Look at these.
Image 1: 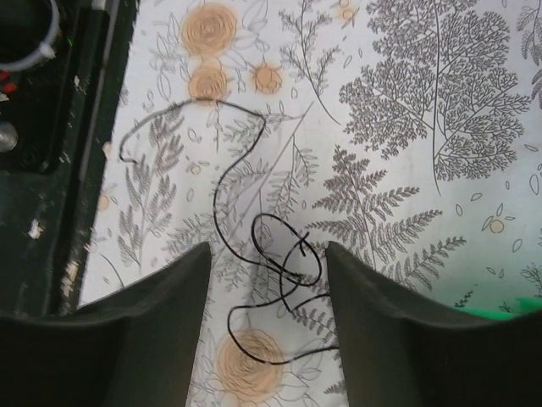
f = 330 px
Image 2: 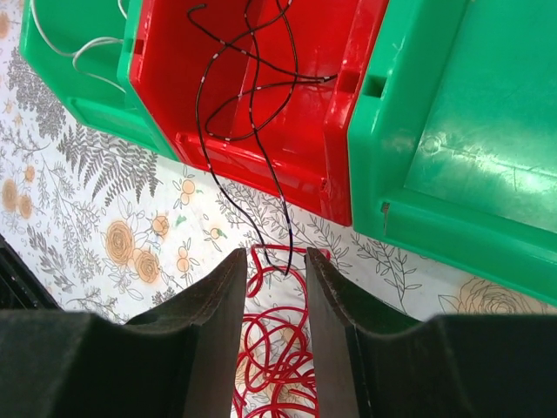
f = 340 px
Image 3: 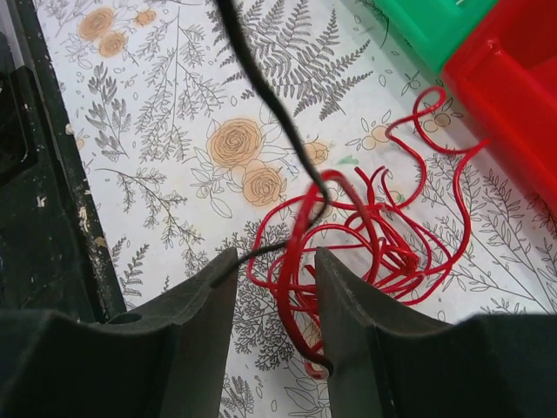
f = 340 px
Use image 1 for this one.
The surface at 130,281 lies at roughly 8 inches from the camera.
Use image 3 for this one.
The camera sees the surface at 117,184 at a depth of 10 inches.
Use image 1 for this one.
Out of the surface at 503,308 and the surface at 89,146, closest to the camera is the surface at 503,308.
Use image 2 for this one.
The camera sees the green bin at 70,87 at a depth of 10 inches.
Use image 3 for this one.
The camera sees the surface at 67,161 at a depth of 11 inches.
